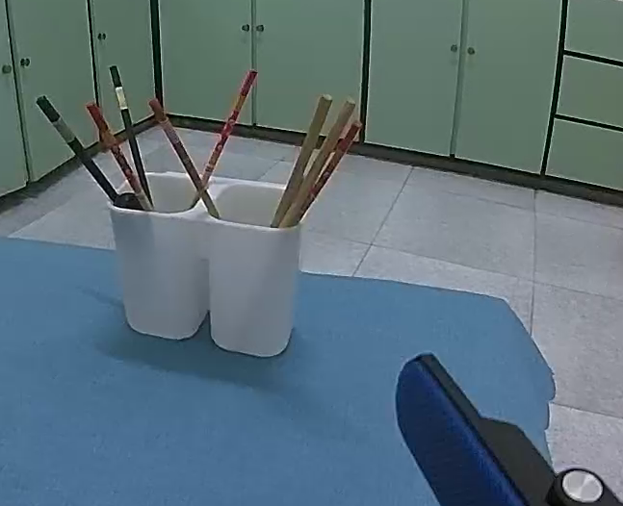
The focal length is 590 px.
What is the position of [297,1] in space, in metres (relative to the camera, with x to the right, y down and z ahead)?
(-0.022, -0.939, 2.090)

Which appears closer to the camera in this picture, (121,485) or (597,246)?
(121,485)

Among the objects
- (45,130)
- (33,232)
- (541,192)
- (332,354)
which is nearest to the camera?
(332,354)

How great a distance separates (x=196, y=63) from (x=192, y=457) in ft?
7.28

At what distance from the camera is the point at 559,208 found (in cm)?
199.1

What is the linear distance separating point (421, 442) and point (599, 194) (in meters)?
2.22

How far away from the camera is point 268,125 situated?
7.820 ft

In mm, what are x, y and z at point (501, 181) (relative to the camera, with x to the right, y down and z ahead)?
(731, -252, 2158)

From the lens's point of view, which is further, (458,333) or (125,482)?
(458,333)

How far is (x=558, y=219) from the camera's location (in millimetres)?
1904

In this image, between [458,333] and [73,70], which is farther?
[73,70]

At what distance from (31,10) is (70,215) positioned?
0.68 meters

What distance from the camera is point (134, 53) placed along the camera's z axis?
87.97 inches

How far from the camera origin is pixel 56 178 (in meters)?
1.95

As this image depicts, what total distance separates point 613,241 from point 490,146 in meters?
0.59

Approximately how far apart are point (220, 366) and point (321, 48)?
1.90m

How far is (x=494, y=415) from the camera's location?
430 millimetres

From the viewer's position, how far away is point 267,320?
0.45 meters

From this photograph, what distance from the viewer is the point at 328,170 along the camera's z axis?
387 millimetres

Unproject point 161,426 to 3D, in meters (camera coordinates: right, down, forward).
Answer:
(-0.101, 0.124, 0.395)

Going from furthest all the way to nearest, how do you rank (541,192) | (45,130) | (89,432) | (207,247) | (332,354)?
(541,192), (45,130), (332,354), (207,247), (89,432)

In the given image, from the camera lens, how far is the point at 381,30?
6.706 feet

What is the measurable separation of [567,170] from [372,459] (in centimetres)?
193.6
